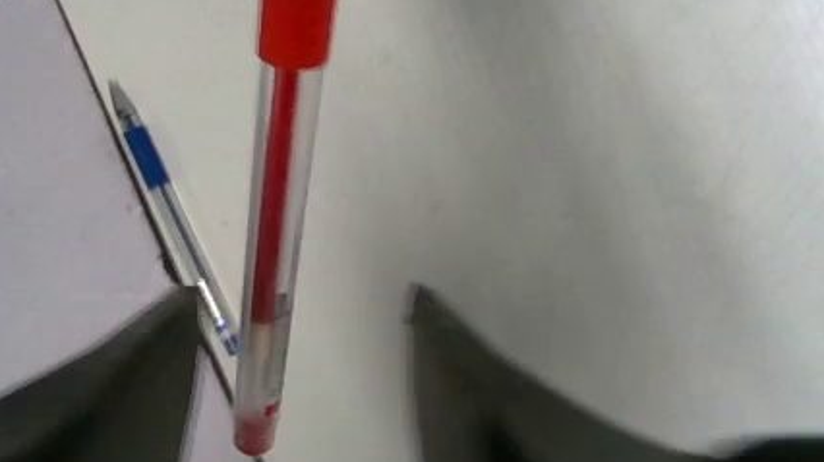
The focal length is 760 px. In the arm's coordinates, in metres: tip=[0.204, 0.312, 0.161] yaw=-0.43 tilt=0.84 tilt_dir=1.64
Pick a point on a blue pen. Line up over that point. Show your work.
Blue pen: pixel (146, 155)
Spot straight below the gripper: (506, 205)
Gap right in the image ≈ -0.167 m
Gap up in the image ≈ 0.009 m
Image right, in the arm's axes = (cos(yaw), sin(yaw)) = (cos(-0.43), sin(-0.43)) = (0.909, -0.417)
Image up, in the arm's axes = (-sin(yaw), cos(yaw)) = (0.417, 0.909)
Move = gap right * image right + gap up * image up = -0.167 * (0.909, -0.417) + 0.009 * (0.417, 0.909) = (-0.148, 0.078) m
Goal = tip + move = (0.204, 0.312) + (-0.148, 0.078) = (0.056, 0.390) m
Distance to move = sqrt((-0.148)^2 + 0.078^2) = 0.167 m
Lined up already (within 0.02 m)? 0.167 >= 0.02, so no
